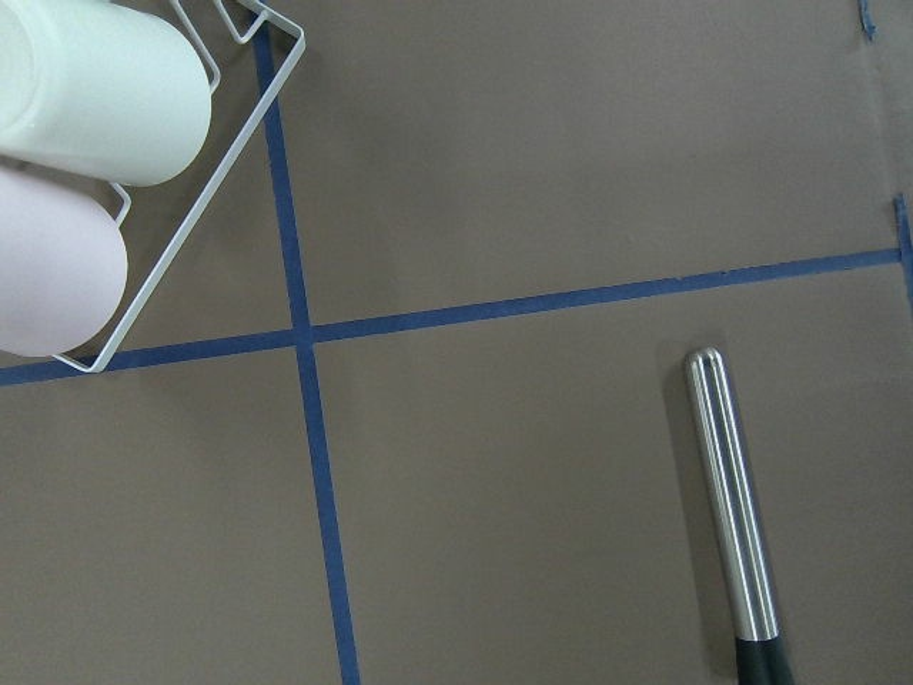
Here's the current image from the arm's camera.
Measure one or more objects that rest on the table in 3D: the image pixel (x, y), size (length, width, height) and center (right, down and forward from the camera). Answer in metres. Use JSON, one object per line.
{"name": "silver metal utensil handle", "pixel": [726, 470], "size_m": [0.173, 0.028, 0.021], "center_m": [0.167, 0.091, 0.406]}

